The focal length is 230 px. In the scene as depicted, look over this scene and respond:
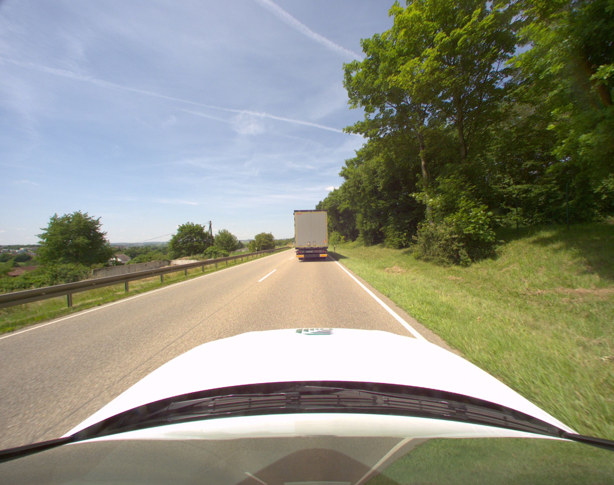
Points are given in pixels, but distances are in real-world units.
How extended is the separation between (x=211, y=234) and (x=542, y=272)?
169 ft

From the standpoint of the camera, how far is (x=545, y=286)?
6.41 m

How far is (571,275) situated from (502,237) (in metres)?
6.99

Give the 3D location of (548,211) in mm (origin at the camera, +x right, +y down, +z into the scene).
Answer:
(16548, -2038, 16043)

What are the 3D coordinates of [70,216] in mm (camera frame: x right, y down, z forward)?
(-45661, -4657, 43541)

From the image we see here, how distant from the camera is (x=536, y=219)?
16760 millimetres

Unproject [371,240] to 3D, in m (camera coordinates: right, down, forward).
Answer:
(9.15, -0.06, 34.74)

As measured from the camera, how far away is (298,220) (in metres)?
17.1

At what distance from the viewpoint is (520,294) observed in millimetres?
6001

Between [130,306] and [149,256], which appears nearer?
[130,306]

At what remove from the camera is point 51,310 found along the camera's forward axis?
675 centimetres

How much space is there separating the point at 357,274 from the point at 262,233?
3850 centimetres

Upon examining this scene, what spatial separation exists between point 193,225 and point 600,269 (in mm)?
53209

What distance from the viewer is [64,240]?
41.8 m

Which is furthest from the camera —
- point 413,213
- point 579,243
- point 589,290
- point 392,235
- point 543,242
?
point 392,235

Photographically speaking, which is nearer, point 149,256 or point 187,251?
point 149,256

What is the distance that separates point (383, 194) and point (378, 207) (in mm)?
2296

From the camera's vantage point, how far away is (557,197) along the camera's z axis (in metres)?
15.3

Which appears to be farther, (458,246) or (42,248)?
(42,248)

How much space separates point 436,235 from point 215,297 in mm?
10950

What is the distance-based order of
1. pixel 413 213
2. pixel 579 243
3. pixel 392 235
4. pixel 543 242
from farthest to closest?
pixel 392 235 → pixel 413 213 → pixel 543 242 → pixel 579 243

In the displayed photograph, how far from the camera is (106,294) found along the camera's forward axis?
30.0 feet

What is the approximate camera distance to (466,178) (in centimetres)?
1248
